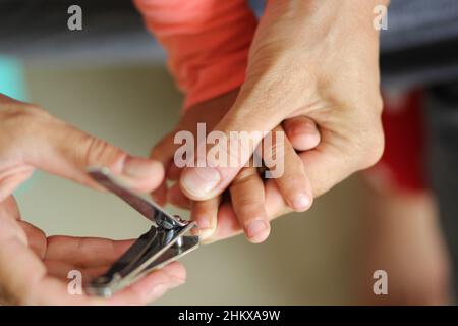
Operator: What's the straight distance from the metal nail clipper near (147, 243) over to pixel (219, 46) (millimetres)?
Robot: About 136 millimeters
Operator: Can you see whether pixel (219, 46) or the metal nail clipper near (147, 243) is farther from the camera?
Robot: Pixel (219, 46)
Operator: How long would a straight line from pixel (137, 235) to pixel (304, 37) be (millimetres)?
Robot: About 114 millimeters
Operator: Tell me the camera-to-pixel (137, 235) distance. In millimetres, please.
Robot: About 453 millimeters
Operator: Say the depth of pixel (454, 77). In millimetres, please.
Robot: About 653 millimeters
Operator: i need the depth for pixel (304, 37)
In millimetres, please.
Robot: About 472 millimeters
